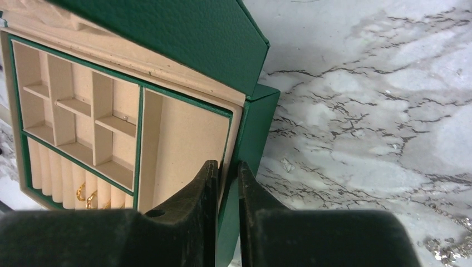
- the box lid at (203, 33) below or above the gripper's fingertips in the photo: above
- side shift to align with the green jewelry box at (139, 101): left: 5.8 centimeters
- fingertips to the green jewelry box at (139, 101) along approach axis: 3.5 centimeters
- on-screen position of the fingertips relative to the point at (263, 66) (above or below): below
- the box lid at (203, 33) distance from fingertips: 9.0 centimeters
